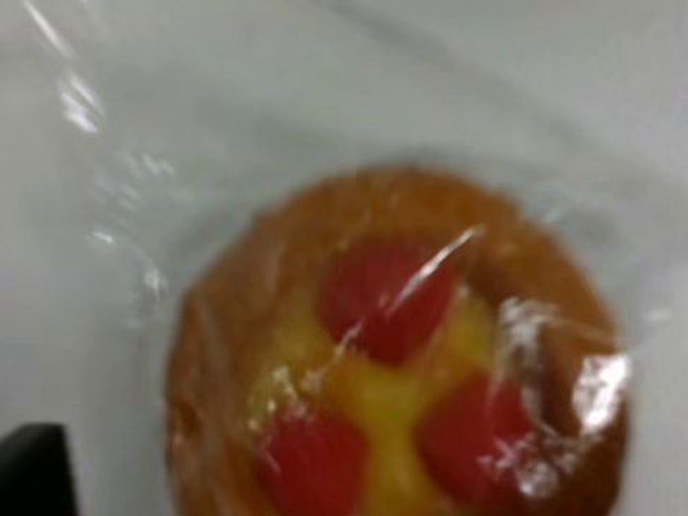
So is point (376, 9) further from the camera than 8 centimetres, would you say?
yes

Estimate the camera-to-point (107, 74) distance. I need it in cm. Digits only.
15.4

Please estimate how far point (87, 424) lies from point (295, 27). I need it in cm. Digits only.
7.8

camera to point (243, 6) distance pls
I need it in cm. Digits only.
15.6

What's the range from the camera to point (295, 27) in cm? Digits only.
15.5

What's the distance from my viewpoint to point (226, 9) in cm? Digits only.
15.6

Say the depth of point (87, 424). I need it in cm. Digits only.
14.4

